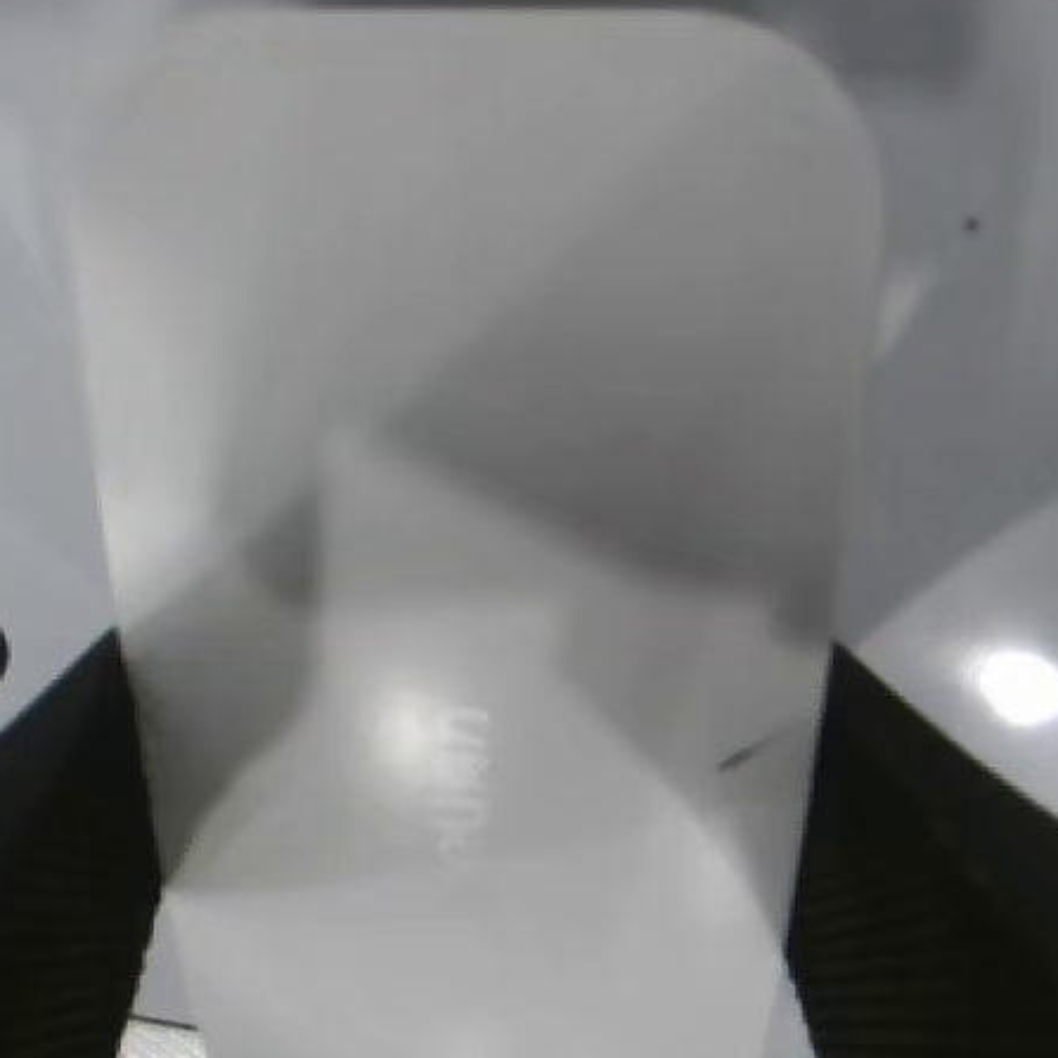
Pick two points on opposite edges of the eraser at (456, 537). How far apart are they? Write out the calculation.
Physical size ~ 6.1 cm
Edge pixels: (107, 537), (841, 537)
Size in pixels = 841 - 107 = 734 px
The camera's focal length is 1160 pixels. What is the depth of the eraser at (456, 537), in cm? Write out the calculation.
Distance = focal length * physical size / size in pixels = 1160 * 6.1 / 734 = 9.6 cm
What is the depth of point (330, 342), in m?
0.09
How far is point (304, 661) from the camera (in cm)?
10.2
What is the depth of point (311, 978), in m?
0.12
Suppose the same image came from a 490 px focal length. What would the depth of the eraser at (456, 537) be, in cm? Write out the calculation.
Distance = focal length * physical size / size in pixels = 490 * 6.1 / 734 = 4.1 cm
